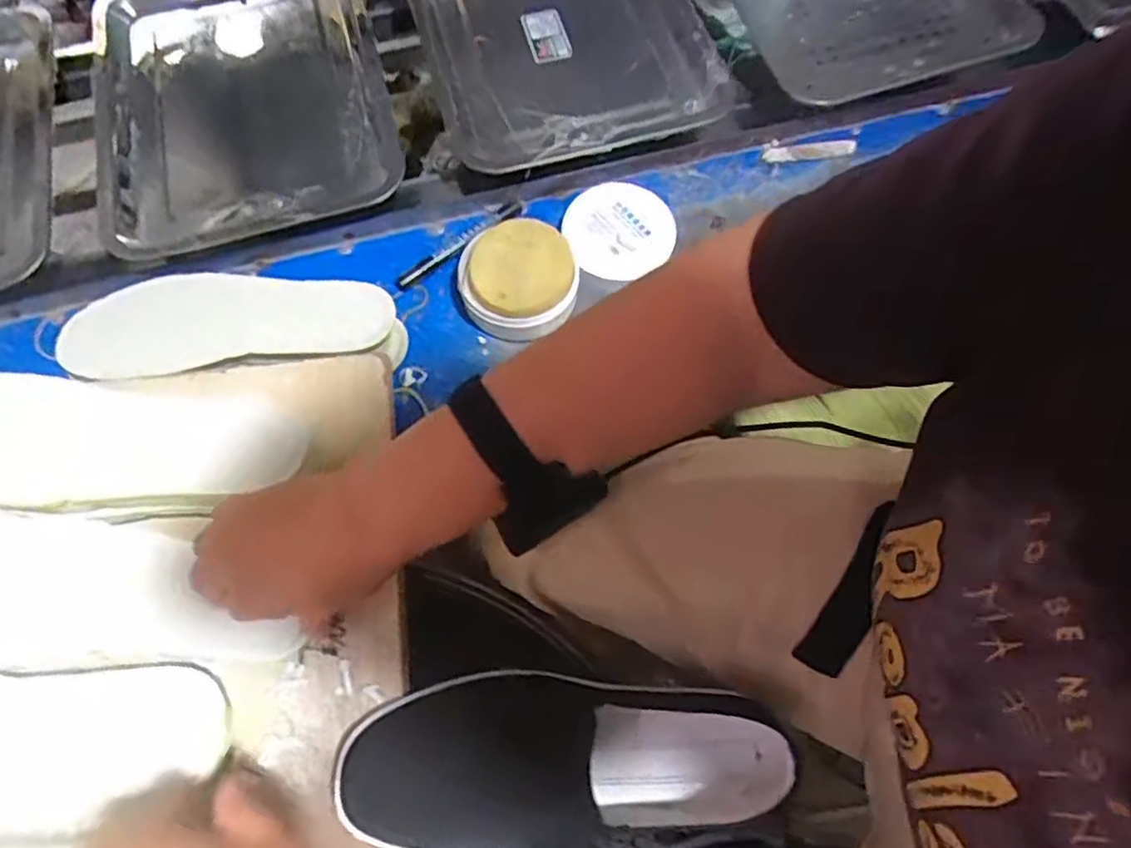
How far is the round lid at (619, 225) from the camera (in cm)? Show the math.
Endpoints: (560, 230), (677, 230)
True size: about 10.9 cm
Apparent size = 677 - 560 = 117 px
Focal length: about 660 px
Depth = focal length * true size / apparent size = 660 * 10.9 / 117 = 61.5 cm
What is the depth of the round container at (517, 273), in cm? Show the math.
Endpoints: (519, 217), (518, 342)
True size: about 11.1 cm
Apparent size = sqrt((519 - 518)^2 + (342 - 217)^2) = 125 px
Depth = focal length * true size / apparent size = 660 * 11.1 / 125 = 58.6 cm
